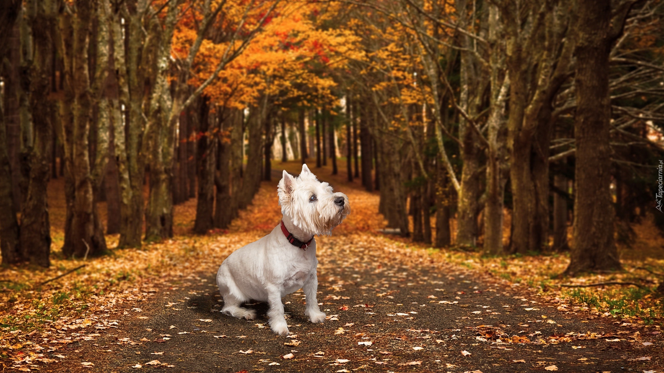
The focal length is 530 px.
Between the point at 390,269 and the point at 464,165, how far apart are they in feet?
19.4

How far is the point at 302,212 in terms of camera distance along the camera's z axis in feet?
18.2

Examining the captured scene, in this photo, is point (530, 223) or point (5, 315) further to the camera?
point (530, 223)

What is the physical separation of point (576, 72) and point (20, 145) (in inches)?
464

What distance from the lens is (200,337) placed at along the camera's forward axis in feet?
19.4

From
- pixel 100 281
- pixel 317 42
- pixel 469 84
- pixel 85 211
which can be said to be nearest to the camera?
pixel 100 281

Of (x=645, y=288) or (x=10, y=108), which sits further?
(x=10, y=108)

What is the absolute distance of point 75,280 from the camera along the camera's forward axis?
381 inches

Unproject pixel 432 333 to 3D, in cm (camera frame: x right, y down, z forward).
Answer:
(114, 168, 600)

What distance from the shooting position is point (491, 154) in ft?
47.8

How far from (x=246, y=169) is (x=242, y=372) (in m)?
27.7

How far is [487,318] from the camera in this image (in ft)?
22.1

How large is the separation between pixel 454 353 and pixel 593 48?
7061 mm

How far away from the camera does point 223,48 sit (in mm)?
21156

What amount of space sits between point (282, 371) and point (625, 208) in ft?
65.2

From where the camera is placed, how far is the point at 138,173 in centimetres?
1706

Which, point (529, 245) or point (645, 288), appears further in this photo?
point (529, 245)

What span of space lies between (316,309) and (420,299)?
2312 mm

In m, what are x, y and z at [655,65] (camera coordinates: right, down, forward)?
(8.46, -3.17, 13.81)

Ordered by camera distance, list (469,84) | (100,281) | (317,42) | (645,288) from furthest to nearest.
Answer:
(317,42)
(469,84)
(100,281)
(645,288)

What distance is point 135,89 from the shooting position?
1698cm

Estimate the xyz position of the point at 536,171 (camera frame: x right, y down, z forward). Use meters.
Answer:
(5.80, -0.42, 14.96)

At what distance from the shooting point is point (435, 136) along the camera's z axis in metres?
21.7
